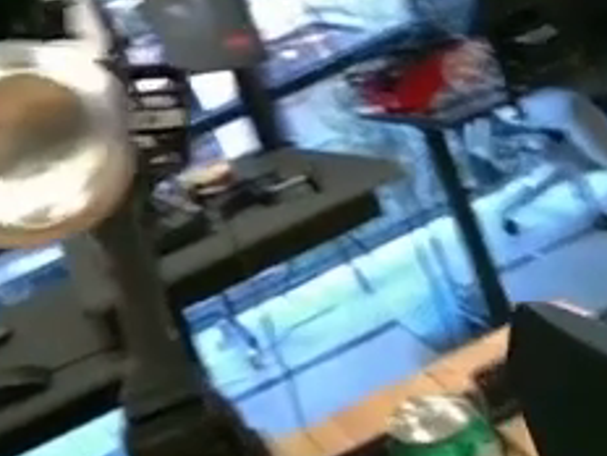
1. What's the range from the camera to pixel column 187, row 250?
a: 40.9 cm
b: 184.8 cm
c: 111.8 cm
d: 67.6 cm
c
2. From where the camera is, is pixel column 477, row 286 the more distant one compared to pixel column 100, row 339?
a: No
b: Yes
b
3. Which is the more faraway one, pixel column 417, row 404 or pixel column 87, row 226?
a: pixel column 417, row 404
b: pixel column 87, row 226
a
